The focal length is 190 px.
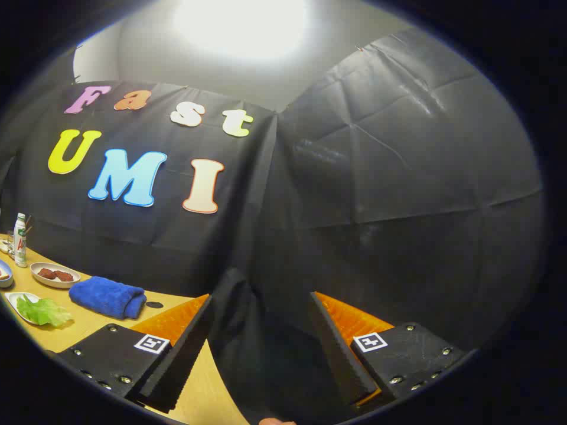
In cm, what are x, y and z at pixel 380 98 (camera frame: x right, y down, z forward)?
(32.6, -41.9, 45.9)

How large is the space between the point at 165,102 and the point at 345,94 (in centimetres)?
105.1

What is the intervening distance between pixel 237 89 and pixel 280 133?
61.6cm

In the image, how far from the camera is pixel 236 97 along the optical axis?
1.219 metres

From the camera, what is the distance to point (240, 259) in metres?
0.935

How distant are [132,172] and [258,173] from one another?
2.265 feet

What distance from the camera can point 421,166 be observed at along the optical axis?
0.357 m

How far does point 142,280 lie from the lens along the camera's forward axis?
2.060ft

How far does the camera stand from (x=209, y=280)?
83.3cm

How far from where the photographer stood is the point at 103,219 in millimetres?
575

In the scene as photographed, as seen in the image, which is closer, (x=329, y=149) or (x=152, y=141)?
(x=329, y=149)

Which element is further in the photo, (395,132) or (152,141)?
(152,141)

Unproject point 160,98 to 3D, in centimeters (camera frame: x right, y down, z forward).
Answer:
(-75.5, -86.8, 84.9)

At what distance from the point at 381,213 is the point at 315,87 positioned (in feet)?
2.916

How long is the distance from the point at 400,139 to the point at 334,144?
11.54 inches

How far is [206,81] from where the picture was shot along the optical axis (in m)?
1.069

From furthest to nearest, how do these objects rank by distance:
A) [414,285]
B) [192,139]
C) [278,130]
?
[278,130] > [192,139] > [414,285]

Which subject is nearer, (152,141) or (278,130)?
(152,141)

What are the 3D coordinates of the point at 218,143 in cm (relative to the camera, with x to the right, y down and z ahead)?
(-36.4, -46.4, 101.6)

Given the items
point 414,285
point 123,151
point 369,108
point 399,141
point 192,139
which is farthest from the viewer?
point 192,139

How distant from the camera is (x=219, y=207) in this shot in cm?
93.2

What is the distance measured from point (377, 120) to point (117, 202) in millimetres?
1080

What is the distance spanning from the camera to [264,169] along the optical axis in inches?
44.18
